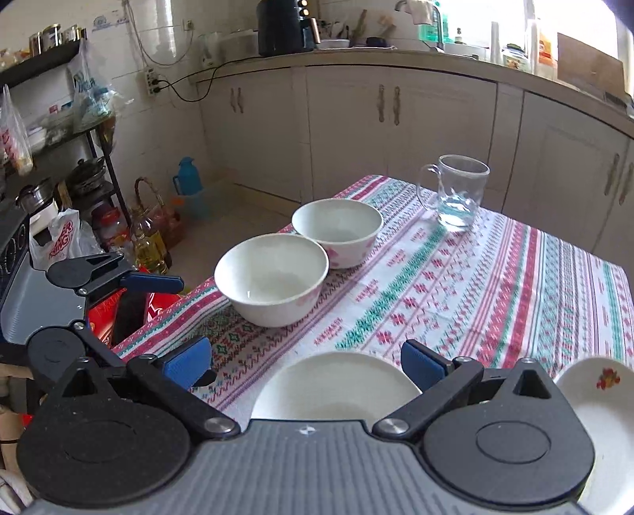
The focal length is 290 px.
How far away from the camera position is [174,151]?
1.539m

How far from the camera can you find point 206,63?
4.431ft

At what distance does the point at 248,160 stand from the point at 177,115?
541 mm

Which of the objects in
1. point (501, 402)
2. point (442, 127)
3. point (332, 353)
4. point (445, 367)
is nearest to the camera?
point (501, 402)

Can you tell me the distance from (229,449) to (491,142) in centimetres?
103.0

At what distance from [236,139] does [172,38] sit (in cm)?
80.7

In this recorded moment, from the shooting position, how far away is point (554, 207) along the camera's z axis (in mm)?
695

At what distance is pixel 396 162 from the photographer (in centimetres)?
102.8

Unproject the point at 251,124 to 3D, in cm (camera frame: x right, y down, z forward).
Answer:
(-29.1, -77.7, 139.2)

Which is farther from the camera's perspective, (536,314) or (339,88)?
(339,88)

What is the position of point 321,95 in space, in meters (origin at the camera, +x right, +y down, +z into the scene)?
(0.059, -0.725, 1.051)

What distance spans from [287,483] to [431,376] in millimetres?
79

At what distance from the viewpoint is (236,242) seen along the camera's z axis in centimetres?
144.0

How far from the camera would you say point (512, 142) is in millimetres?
692

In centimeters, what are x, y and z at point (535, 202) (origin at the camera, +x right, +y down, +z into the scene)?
(75.5, -23.2, 73.7)

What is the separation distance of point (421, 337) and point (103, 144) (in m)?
1.376

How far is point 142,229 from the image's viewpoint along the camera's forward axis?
115.3 cm

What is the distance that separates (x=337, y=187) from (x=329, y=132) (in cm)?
25.4

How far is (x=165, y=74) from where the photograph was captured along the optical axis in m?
1.274

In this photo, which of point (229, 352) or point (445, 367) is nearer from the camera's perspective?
point (445, 367)

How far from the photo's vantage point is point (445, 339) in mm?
265

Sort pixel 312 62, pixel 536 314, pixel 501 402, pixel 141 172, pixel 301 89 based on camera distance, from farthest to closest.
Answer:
1. pixel 141 172
2. pixel 301 89
3. pixel 312 62
4. pixel 536 314
5. pixel 501 402

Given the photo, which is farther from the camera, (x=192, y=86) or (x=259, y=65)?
(x=192, y=86)
